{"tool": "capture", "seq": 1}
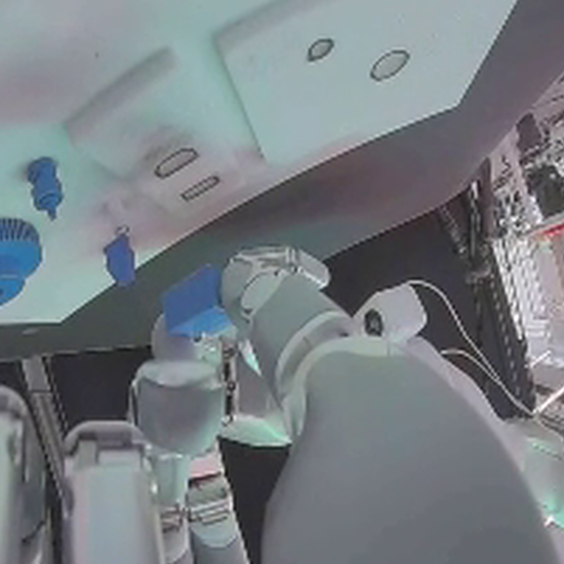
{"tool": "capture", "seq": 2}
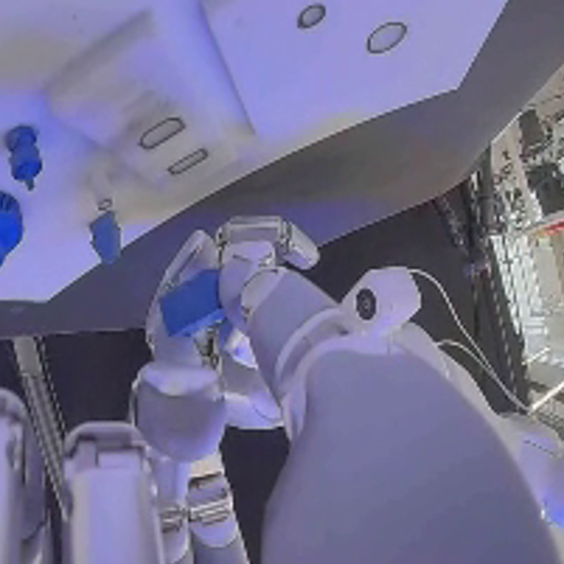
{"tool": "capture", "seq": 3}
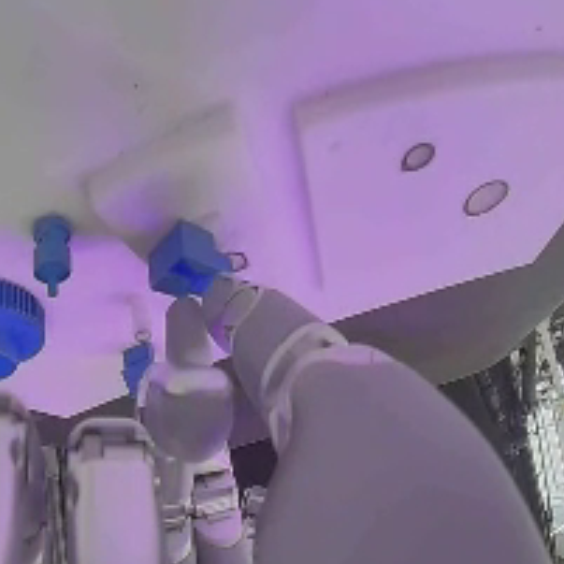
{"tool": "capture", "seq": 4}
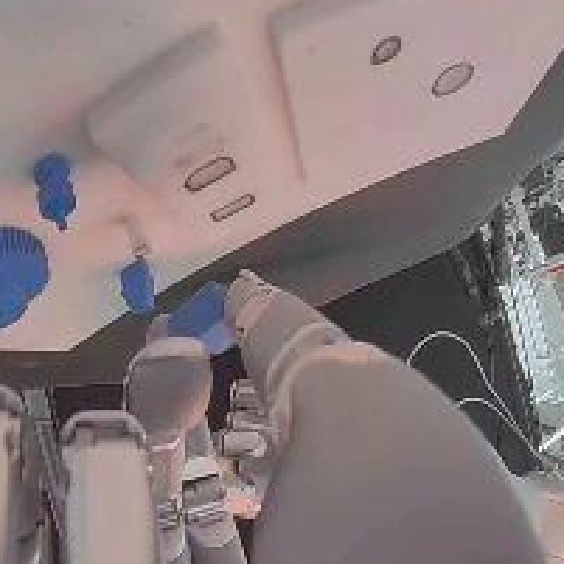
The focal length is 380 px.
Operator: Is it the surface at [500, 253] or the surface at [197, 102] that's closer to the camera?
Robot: surface at [197, 102]
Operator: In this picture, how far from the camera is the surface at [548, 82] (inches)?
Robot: 8.0
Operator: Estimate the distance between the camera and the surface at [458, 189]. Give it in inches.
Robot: 13.9
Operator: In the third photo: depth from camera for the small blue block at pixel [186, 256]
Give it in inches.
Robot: 5.0
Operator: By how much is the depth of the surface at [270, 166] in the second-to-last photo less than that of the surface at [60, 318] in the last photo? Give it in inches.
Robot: 4.7
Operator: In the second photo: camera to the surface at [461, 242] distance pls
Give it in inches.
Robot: 27.9
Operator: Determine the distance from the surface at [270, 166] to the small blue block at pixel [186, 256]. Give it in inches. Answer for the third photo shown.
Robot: 1.5
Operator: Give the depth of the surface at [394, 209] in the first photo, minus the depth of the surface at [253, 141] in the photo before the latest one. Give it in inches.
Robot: 16.8
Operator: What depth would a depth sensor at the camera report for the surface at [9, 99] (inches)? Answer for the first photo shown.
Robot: 4.4
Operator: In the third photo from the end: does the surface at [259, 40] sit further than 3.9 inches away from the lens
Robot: Yes.
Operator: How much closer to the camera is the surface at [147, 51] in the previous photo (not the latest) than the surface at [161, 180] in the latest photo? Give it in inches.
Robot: 2.8
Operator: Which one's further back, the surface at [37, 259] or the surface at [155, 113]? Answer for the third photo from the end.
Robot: surface at [37, 259]
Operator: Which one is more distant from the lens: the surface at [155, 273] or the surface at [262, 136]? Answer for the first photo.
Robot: surface at [155, 273]
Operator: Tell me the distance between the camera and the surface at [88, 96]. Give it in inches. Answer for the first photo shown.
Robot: 5.3
